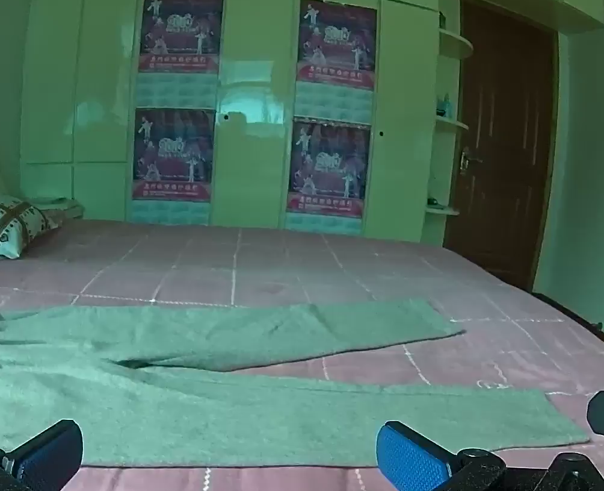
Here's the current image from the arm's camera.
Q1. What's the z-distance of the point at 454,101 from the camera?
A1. Approx. 2.57 metres

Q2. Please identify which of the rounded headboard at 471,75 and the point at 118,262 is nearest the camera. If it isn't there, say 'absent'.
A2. absent

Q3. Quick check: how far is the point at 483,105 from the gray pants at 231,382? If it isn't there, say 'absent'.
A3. Approx. 2.82 metres

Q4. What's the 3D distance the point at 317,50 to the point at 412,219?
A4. Approx. 0.98 metres

